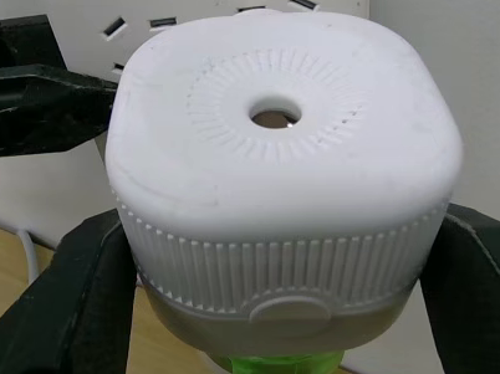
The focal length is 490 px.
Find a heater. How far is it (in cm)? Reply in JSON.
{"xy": [275, 167], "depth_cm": 7.0}
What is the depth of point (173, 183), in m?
0.07
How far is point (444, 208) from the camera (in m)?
0.07
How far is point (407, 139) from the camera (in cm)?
7.4
